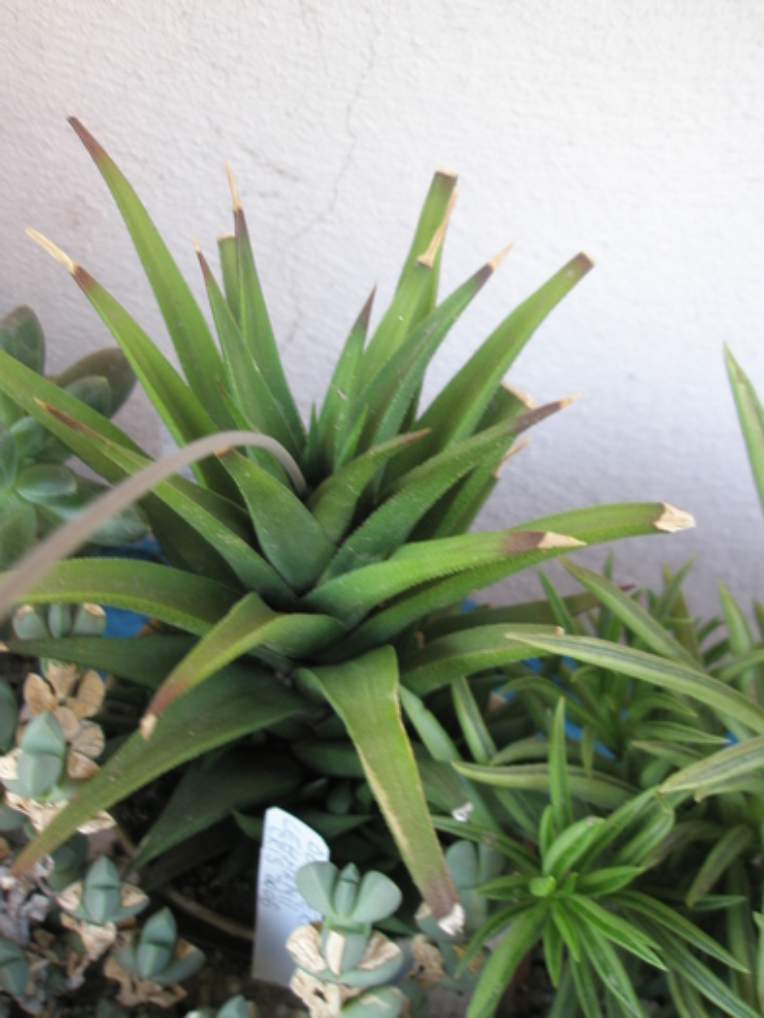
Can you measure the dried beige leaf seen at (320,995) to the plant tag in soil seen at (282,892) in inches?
1.5in
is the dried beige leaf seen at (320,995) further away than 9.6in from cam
Yes
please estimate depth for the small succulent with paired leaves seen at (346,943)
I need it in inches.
17.9in
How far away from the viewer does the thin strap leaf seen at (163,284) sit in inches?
19.9in
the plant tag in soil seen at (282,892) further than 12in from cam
Yes
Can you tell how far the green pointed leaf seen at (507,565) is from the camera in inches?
18.7in
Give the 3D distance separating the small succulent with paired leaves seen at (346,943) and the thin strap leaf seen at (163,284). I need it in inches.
9.1in
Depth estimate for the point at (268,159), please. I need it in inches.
25.3in
